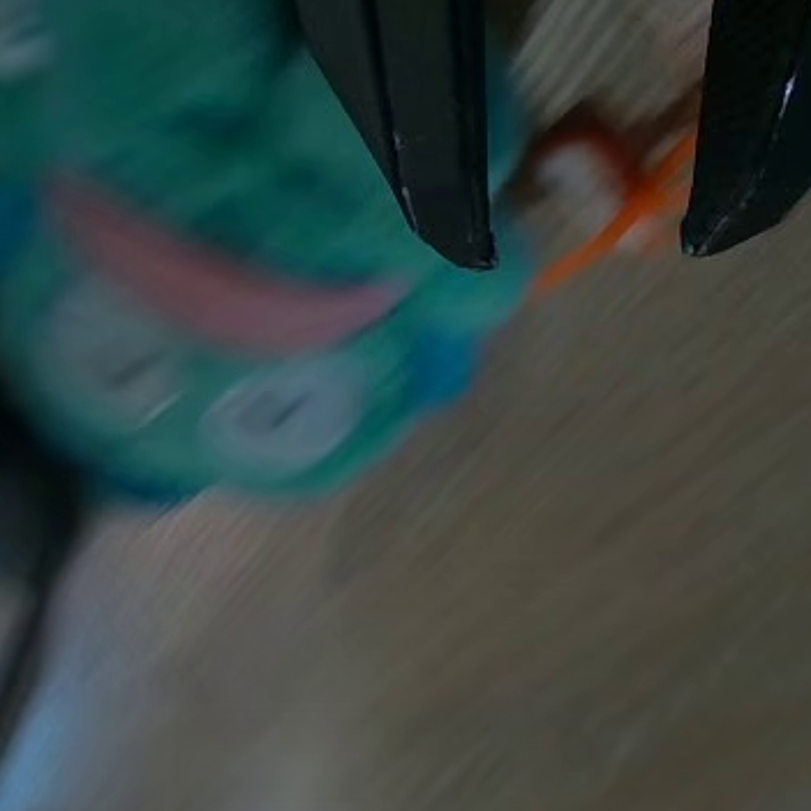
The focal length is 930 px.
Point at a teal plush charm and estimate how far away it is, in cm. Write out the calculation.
Location: (213, 301)
Opposite edges: (35, 28), (380, 457)
Apparent span = sqrt((380 - 35)**2 + (457 - 28)**2) = 551 px
True span ~ 8.3 cm
Distance from the camera = focal length * true span / apparent span = 930 * 8.3 / 551 = 14.0 cm
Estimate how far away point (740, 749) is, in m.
0.312
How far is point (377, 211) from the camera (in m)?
0.126
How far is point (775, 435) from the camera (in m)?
0.198
